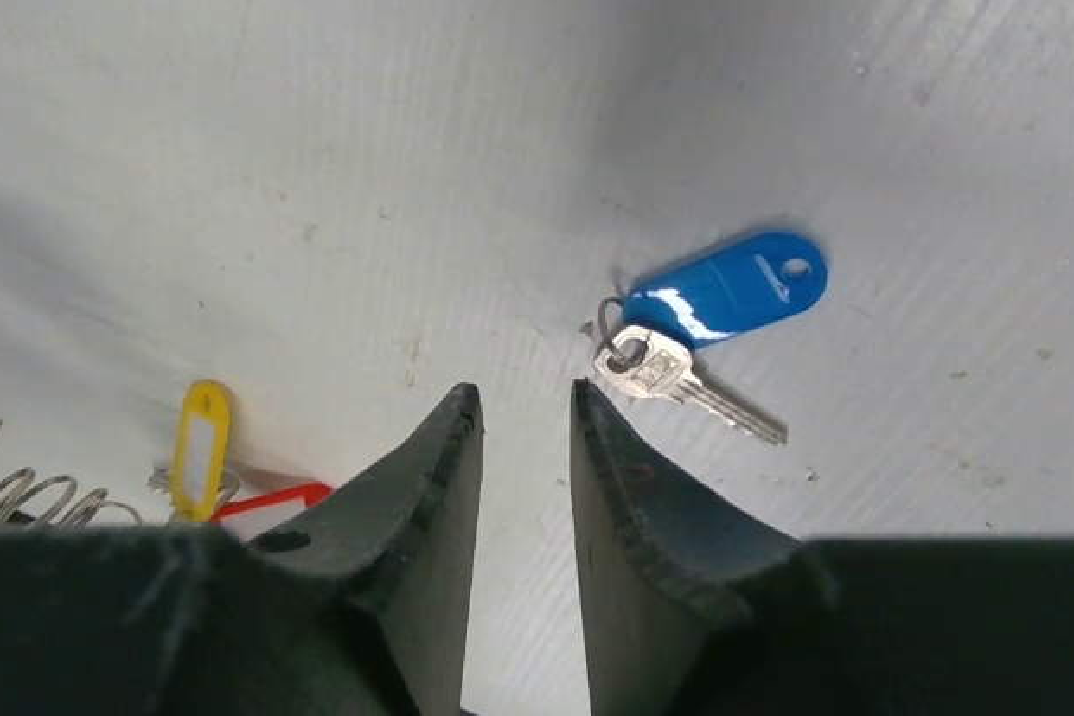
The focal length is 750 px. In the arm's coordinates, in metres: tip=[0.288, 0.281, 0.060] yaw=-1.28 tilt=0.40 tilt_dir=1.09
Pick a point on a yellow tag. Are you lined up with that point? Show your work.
Yellow tag: at (201, 447)
Spot straight below the gripper: (574, 286)
Offset right in the picture ≈ -0.126 m
Offset up in the picture ≈ -0.083 m
Picture right, in the arm's axes = (cos(yaw), sin(yaw)) = (cos(-1.28), sin(-1.28)) = (0.287, -0.958)
Picture up, in the arm's axes = (-sin(yaw), cos(yaw)) = (0.958, 0.287)
Move = offset right * picture right + offset up * picture up = -0.126 * (0.287, -0.958) + (-0.083) * (0.958, 0.287) = (-0.116, 0.097) m
New position = tip + move = (0.288, 0.281) + (-0.116, 0.097) = (0.172, 0.378) m
Distance to move = sqrt((-0.116)^2 + 0.097^2) = 0.151 m
Lined up (within 0.02 m)? 0.151 >= 0.02, so no
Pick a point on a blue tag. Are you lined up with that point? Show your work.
Blue tag: at (746, 284)
Spot straight below the gripper: (574, 286)
Offset right in the picture ≈ 0.040 m
Offset up in the picture ≈ 0.008 m
Picture right, in the arm's axes = (cos(yaw), sin(yaw)) = (cos(-1.28), sin(-1.28)) = (0.287, -0.958)
Picture up, in the arm's axes = (-sin(yaw), cos(yaw)) = (0.958, 0.287)
Move = offset right * picture right + offset up * picture up = 0.040 * (0.287, -0.958) + 0.008 * (0.958, 0.287) = (0.019, -0.036) m
New position = tip + move = (0.288, 0.281) + (0.019, -0.036) = (0.307, 0.245) m
Distance to move = sqrt(0.019^2 + (-0.036)^2) = 0.041 m
Lined up (within 0.02 m)? 0.041 >= 0.02, so no
